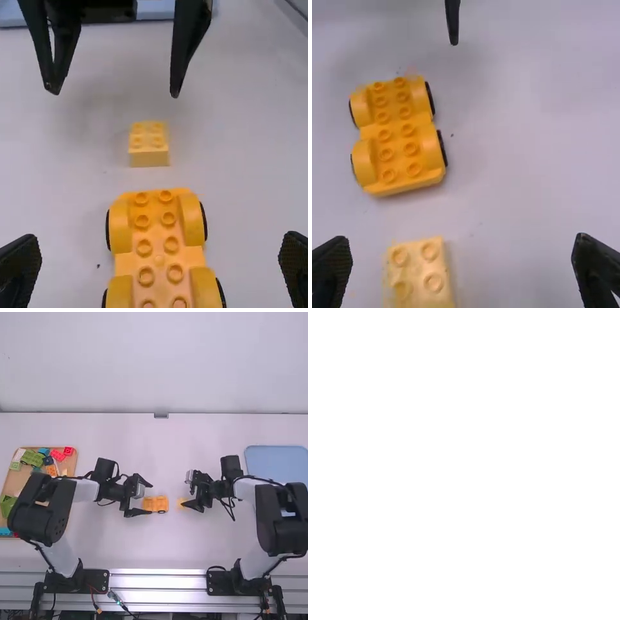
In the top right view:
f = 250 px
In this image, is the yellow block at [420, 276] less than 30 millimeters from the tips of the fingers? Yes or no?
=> No
